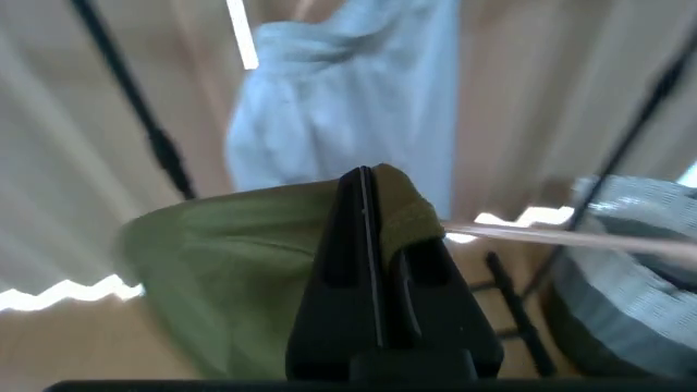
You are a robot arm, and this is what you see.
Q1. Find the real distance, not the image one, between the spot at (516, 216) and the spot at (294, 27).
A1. about 1.146 m

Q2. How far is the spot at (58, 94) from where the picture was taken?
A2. about 0.667 m

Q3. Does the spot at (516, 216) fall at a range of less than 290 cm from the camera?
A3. yes

